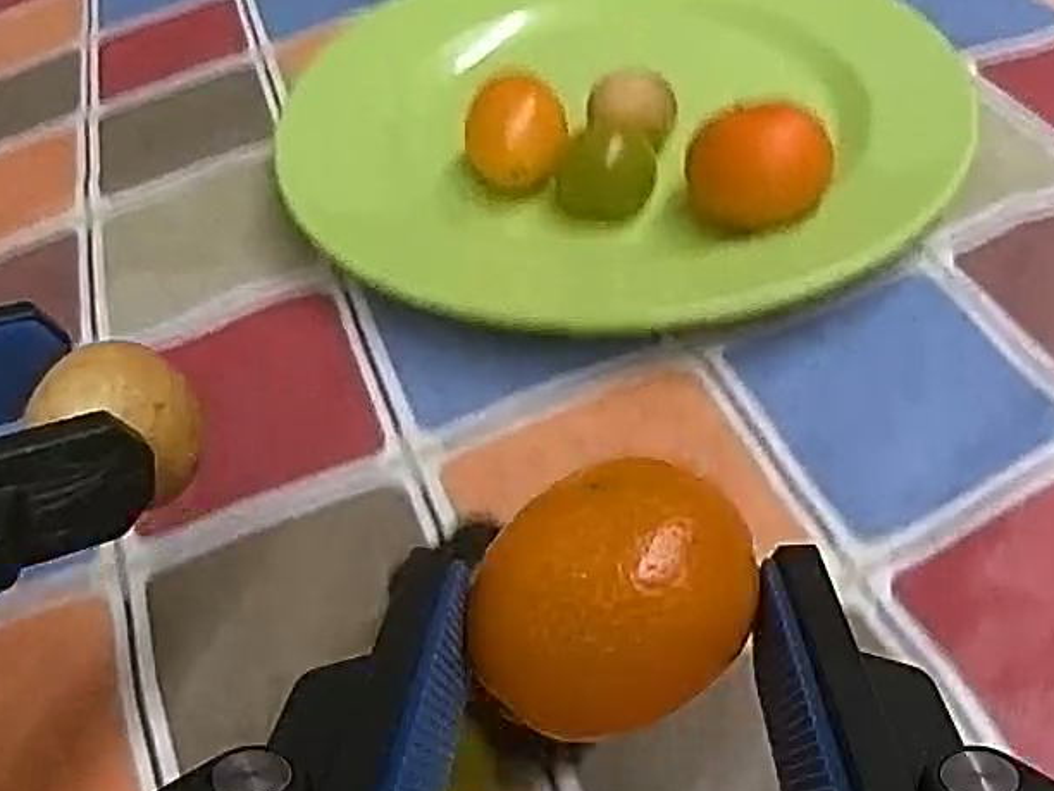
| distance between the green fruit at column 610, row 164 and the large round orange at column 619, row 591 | 20 cm |
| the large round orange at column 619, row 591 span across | 3 cm |
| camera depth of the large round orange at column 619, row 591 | 11 cm |
